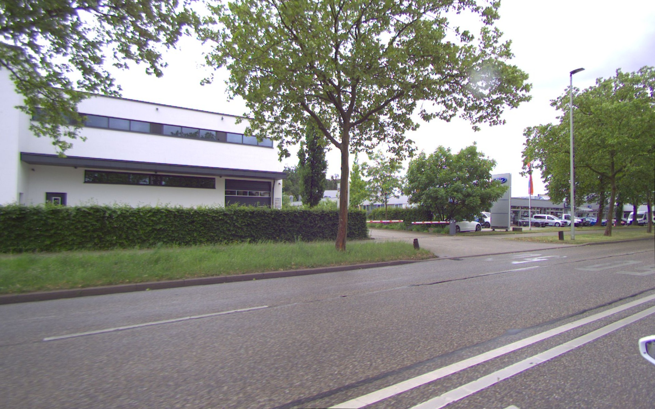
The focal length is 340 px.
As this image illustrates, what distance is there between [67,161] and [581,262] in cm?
2777

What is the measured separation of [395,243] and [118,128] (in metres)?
22.7

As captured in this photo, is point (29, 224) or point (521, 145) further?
point (521, 145)

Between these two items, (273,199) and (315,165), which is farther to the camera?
(273,199)

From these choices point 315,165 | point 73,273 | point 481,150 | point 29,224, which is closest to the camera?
point 73,273

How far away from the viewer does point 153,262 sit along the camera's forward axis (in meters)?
9.42

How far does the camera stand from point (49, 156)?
21.5m

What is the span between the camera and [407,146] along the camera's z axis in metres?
14.5

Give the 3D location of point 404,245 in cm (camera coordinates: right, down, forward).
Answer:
(305, 152, 1386)

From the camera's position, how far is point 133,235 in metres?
13.0

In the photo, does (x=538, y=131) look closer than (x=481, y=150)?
No

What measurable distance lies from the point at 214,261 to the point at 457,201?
2022 cm

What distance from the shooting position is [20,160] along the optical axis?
69.4ft

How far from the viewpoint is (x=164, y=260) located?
9.41 m

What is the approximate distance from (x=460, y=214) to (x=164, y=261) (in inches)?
834

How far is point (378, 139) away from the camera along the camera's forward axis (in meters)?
14.8

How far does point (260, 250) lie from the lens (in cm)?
1115

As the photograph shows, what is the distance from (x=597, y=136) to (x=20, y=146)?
39362mm

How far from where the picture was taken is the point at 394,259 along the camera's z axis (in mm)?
11779

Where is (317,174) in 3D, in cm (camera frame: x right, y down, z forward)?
(-78, -191, 2071)

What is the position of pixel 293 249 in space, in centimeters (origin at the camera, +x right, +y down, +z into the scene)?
(-126, 144, 1179)

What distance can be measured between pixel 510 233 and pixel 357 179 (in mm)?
15036

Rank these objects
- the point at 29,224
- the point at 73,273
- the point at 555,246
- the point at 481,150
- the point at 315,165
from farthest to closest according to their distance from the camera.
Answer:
the point at 481,150 > the point at 315,165 > the point at 555,246 > the point at 29,224 > the point at 73,273
